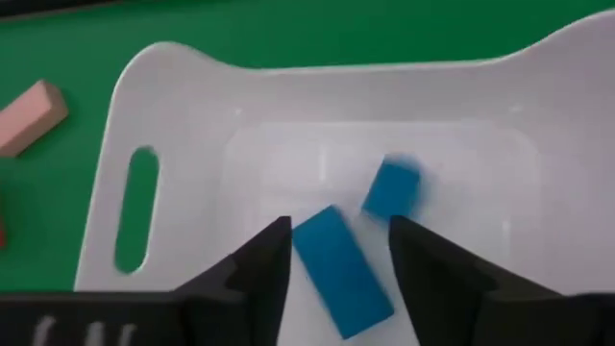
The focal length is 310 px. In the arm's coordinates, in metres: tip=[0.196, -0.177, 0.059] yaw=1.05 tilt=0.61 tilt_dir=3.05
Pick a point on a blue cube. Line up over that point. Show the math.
Blue cube: at (393, 187)
Going straight down, the gripper lands at: (361, 230)
Error right in the picture ≈ 0.018 m
Error up in the picture ≈ 0.019 m
Picture right, in the arm's axes = (cos(yaw), sin(yaw)) = (cos(1.05), sin(1.05)) = (0.498, 0.867)
Picture up, in the arm's axes = (-sin(yaw), cos(yaw)) = (-0.867, 0.498)
Move = error right · picture right + error up · picture up = 0.018 · (0.498, 0.867) + 0.019 · (-0.867, 0.498) = (-0.008, 0.025) m
New position = tip + move = (0.196, -0.177) + (-0.008, 0.025) = (0.188, -0.152) m
Length of the move = √((-0.008)² + 0.025²) = 0.026 m
Lined up before the move (within 0.02 m)? 0.026 ≥ 0.02, so no
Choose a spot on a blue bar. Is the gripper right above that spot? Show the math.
Blue bar: at (341, 274)
Going straight down, the gripper lands at: (361, 230)
Error right in the picture ≈ -0.009 m
Error up in the picture ≈ -0.021 m
Picture right, in the arm's axes = (cos(yaw), sin(yaw)) = (cos(1.05), sin(1.05)) = (0.498, 0.867)
Picture up, in the arm's axes = (-sin(yaw), cos(yaw)) = (-0.867, 0.498)
Move = error right · picture right + error up · picture up = -0.009 · (0.498, 0.867) + (-0.021) · (-0.867, 0.498) = (0.014, -0.018) m
New position = tip + move = (0.196, -0.177) + (0.014, -0.018) = (0.210, -0.195) m
Length of the move = √(0.014² + (-0.018)²) = 0.023 m
Lined up (within 0.02 m)? 0.023 ≥ 0.02, so no
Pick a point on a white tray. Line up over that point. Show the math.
White tray: at (174, 107)
Going straight down, the gripper lands at: (361, 230)
Error right in the picture ≈ -0.080 m
Error up in the picture ≈ 0.058 m
Picture right, in the arm's axes = (cos(yaw), sin(yaw)) = (cos(1.05), sin(1.05)) = (0.498, 0.867)
Picture up, in the arm's axes = (-sin(yaw), cos(yaw)) = (-0.867, 0.498)
Move = error right · picture right + error up · picture up = -0.080 · (0.498, 0.867) + 0.058 · (-0.867, 0.498) = (-0.090, -0.040) m
New position = tip + move = (0.196, -0.177) + (-0.090, -0.040) = (0.106, -0.217) m
Length of the move = √((-0.090)² + (-0.040)²) = 0.098 m
Lined up before the move (within 0.02 m)? 0.098 ≥ 0.02, so no
